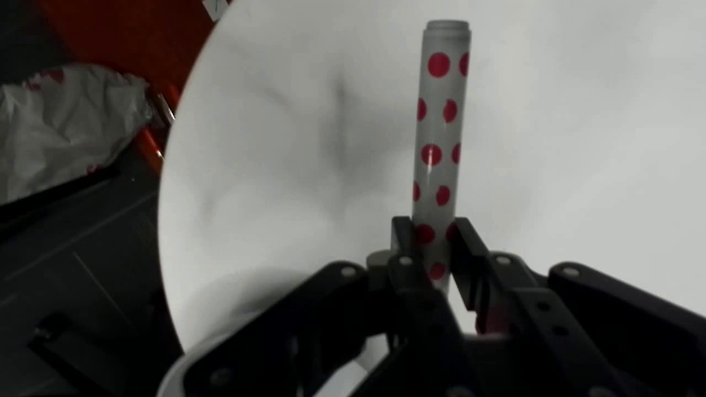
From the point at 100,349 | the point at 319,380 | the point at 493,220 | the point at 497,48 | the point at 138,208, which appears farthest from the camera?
the point at 100,349

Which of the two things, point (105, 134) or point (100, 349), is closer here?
point (105, 134)

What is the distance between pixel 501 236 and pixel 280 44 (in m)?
0.212

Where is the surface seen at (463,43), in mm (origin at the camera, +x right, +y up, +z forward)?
(36, 53, 138)

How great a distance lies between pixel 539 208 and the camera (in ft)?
0.992

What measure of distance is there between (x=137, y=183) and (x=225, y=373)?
1105 mm

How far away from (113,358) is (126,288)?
256mm

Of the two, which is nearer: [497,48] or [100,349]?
[497,48]

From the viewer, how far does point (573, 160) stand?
11.45 inches

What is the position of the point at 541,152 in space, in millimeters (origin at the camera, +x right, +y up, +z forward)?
(132, 34, 290)

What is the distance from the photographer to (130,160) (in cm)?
102.6

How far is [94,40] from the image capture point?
92.4 centimetres

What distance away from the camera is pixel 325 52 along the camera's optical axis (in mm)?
273

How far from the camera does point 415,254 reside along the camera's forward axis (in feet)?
0.442

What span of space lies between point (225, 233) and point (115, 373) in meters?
1.228

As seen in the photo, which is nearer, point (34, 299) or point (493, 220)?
point (493, 220)

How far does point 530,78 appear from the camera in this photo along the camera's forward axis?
275 millimetres

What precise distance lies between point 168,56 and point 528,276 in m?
1.005

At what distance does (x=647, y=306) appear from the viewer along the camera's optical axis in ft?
0.338

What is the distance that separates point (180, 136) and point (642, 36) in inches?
12.61

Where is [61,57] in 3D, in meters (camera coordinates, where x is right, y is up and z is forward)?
(-0.700, 0.341, 0.962)

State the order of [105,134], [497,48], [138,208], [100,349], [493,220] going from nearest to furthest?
[497,48] < [493,220] < [105,134] < [138,208] < [100,349]

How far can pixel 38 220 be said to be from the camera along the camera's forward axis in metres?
1.089
